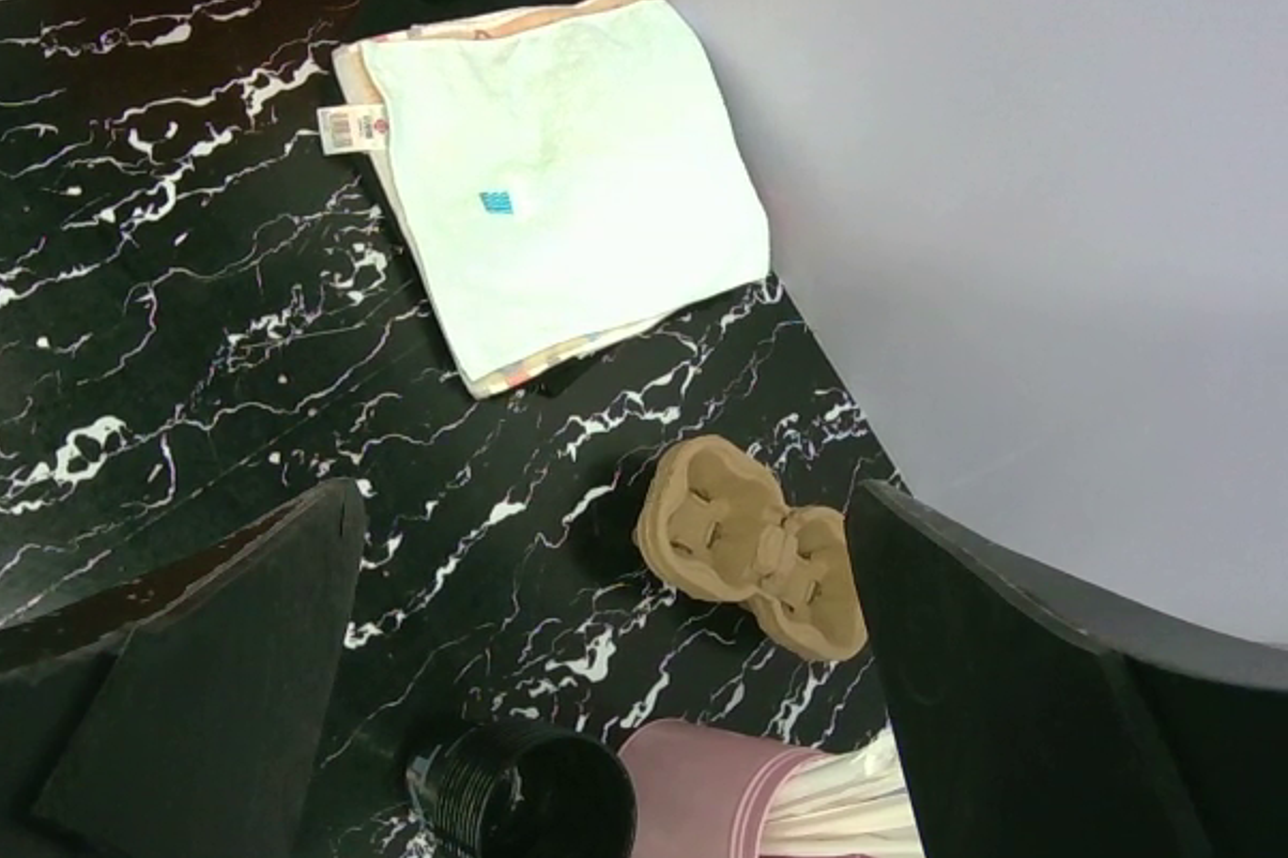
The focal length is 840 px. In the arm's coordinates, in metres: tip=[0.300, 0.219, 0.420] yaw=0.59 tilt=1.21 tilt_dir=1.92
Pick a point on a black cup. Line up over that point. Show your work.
Black cup: at (529, 803)
Where the gripper would land: (241, 579)
Error right in the picture ≈ 0.157 m
Error up in the picture ≈ -0.127 m
Picture right, in the arm's axes = (cos(yaw), sin(yaw)) = (cos(0.59), sin(0.59)) = (0.831, 0.556)
Picture up, in the arm's axes = (-sin(yaw), cos(yaw)) = (-0.556, 0.831)
Move = error right × picture right + error up × picture up = 0.157 × (0.831, 0.556) + (-0.127) × (-0.556, 0.831) = (0.201, -0.018) m
Goal = tip + move = (0.300, 0.219) + (0.201, -0.018) = (0.501, 0.201) m
Distance to move = √(0.201² + (-0.018)²) = 0.202 m
Lined up before moving (within 0.02 m)? 0.202 ≥ 0.02, so no
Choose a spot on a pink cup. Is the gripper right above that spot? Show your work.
Pink cup: at (704, 782)
Where the gripper would land: (241, 579)
Error right in the picture ≈ 0.261 m
Error up in the picture ≈ -0.121 m
Picture right, in the arm's axes = (cos(yaw), sin(yaw)) = (cos(0.59), sin(0.59)) = (0.831, 0.556)
Picture up, in the arm's axes = (-sin(yaw), cos(yaw)) = (-0.556, 0.831)
Move = error right × picture right + error up × picture up = 0.261 × (0.831, 0.556) + (-0.121) × (-0.556, 0.831) = (0.284, 0.045) m
Goal = tip + move = (0.300, 0.219) + (0.284, 0.045) = (0.584, 0.264) m
Distance to move = √(0.284² + 0.045²) = 0.288 m
Lined up (within 0.02 m)? 0.288 ≥ 0.02, so no
